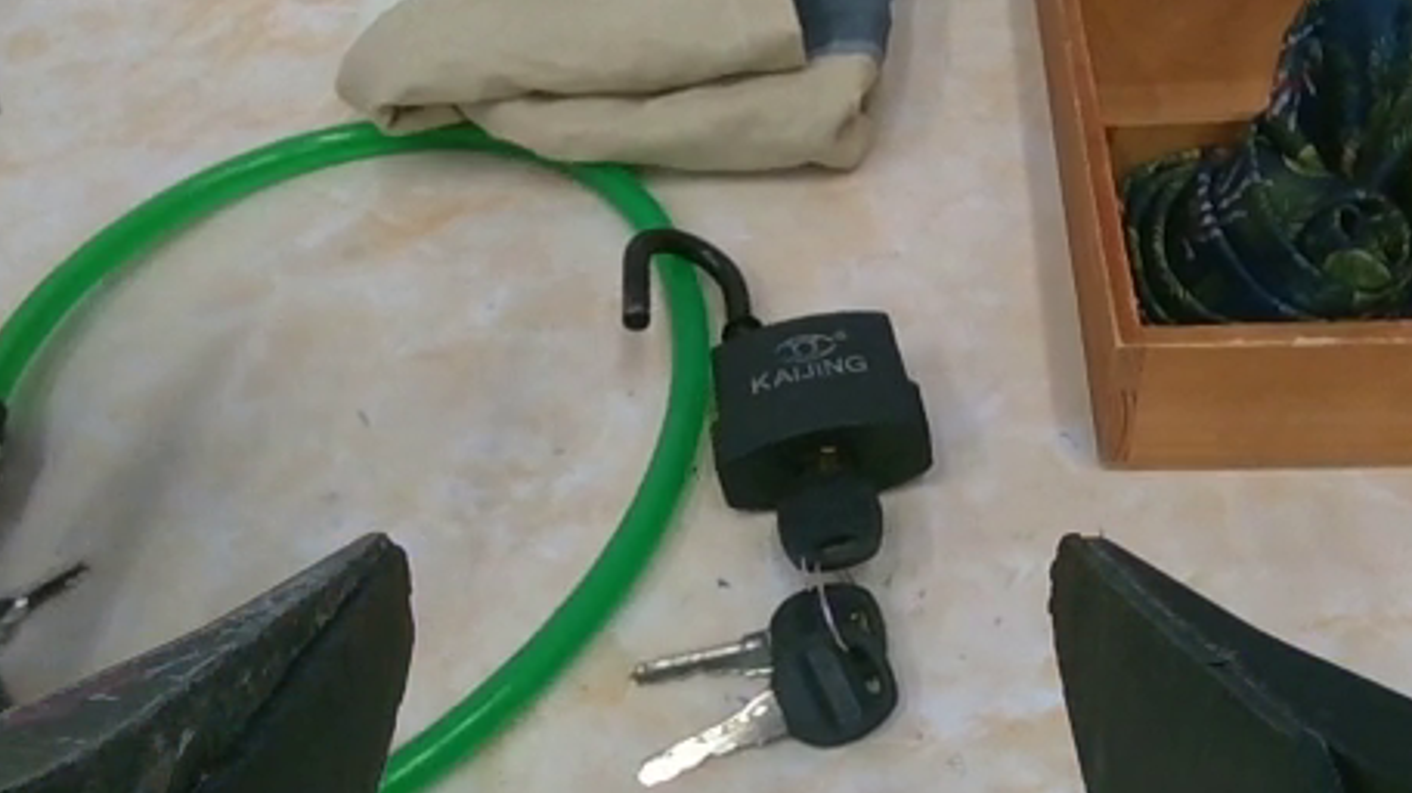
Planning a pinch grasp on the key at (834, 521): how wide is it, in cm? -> 2.6 cm
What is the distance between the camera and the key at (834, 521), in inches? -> 11.9 in
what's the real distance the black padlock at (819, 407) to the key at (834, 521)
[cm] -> 3.2 cm
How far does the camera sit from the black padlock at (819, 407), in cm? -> 31.7 cm
